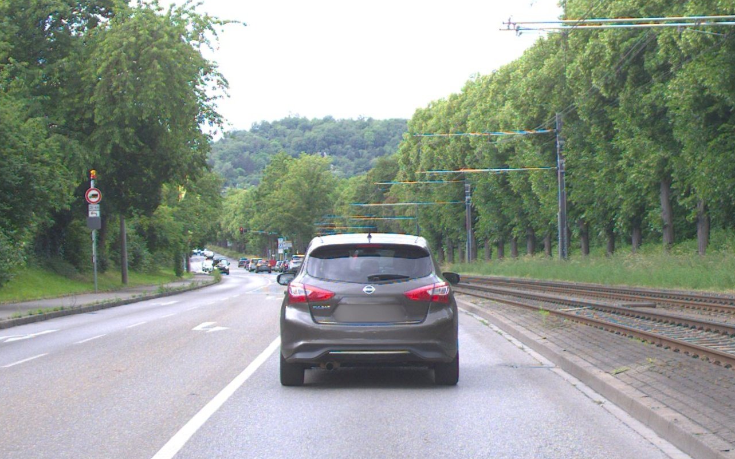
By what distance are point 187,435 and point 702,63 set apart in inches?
2202

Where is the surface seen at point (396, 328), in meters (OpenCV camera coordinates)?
(0.27, 0.92, 18.31)

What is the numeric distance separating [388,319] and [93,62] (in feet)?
200

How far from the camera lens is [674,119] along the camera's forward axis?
77.5 m

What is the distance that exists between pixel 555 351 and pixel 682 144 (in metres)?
54.0

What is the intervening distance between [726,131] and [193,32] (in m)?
22.4

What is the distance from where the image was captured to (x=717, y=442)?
12.7 metres

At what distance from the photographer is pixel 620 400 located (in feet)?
57.2

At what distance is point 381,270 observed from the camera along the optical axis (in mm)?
18848

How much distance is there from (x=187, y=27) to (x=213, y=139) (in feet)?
17.0

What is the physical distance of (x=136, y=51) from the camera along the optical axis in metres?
75.1

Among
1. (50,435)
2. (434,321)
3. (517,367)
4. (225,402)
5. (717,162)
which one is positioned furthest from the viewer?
(717,162)

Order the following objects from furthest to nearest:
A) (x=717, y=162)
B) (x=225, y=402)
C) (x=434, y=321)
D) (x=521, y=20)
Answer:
(x=717, y=162) > (x=521, y=20) > (x=434, y=321) > (x=225, y=402)

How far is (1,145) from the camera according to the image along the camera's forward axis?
48.7 m

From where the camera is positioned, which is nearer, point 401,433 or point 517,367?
point 401,433

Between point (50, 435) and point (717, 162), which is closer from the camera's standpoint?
point (50, 435)

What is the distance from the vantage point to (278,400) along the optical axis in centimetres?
1748

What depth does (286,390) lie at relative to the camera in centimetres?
1890

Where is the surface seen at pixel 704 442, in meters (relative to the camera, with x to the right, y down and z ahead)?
(2.26, 1.42, 13.06)

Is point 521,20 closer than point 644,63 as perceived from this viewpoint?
Yes

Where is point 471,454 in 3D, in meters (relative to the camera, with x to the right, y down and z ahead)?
(0.70, 1.52, 13.30)

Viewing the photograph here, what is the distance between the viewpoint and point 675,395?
53.0 feet

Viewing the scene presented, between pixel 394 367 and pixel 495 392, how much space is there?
108 cm
